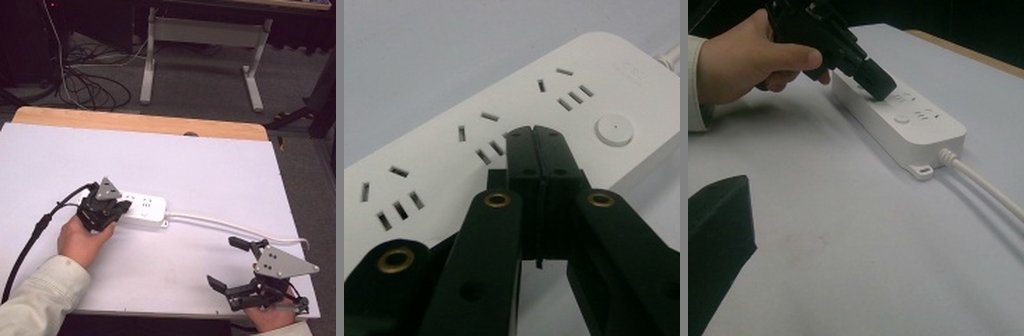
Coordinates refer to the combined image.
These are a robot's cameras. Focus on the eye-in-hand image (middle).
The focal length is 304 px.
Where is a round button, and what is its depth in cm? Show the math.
Position in the image: (614, 130)
Endpoints: (596, 130), (632, 130)
Size in pixels = 632 − 596 = 36 px
True size ≈ 1.5 cm
Distance = focal length × true size ÷ size in pixels = 304 × 1.5 ÷ 36 = 12.7 cm
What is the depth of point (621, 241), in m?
0.063
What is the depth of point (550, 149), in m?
0.094
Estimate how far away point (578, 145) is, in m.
0.119
